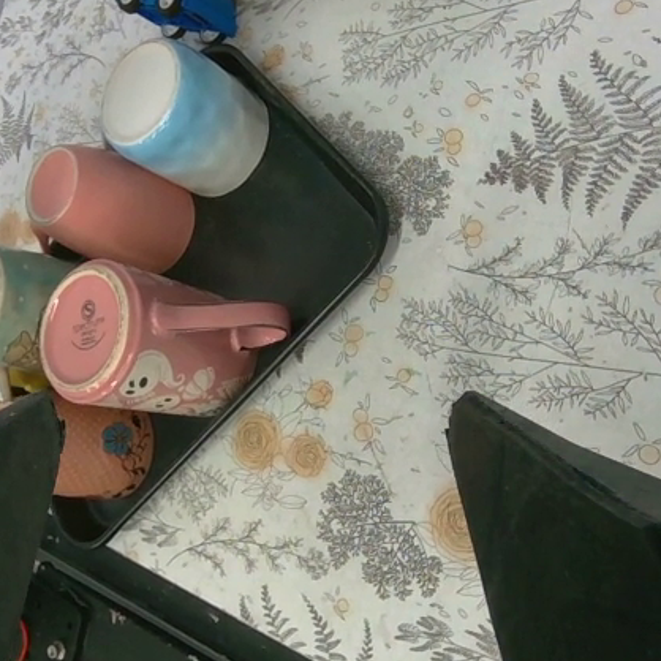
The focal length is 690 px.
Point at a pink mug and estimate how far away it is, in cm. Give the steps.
Position in the image: (149, 343)
Edge pixels: (143, 410), (176, 282)
Size in the image = √((176 - 143)² + (410 - 282)²) = 132 px
True size ≈ 8.0 cm
Distance from the camera = focal length · true size / size in the image = 690 · 8.0 / 132 = 41.8 cm
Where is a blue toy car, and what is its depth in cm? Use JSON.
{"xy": [177, 0], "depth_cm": 49.1}
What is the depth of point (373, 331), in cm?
41.9
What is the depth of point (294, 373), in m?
0.448
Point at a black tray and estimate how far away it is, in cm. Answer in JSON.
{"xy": [290, 233], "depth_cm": 46.8}
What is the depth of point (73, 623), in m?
0.517
